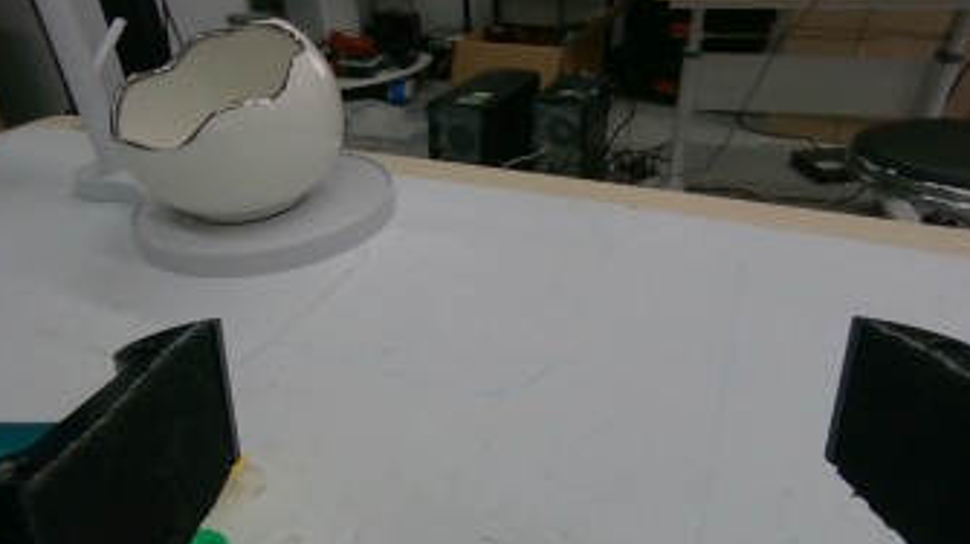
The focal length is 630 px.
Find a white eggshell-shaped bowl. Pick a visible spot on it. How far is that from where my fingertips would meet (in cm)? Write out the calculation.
Where the fingertips would meet: at (512, 354), depth ≈ 11.2 cm
White eggshell-shaped bowl: at (227, 122), depth ≈ 32.1 cm
Forward = object depth - fingertip depth = 32.1 - 11.2 = 20.9 cm
Right of the fingertips ≈ -12.9 cm
Down from the fingertips ≈ -10.6 cm
Straight-line distance = √(forward² + right² + down²) = √(20.9² + (-12.9)² + (-10.6)²) = 26.8 cm
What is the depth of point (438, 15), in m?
3.158
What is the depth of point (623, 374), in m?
0.270
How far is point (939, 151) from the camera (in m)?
0.945
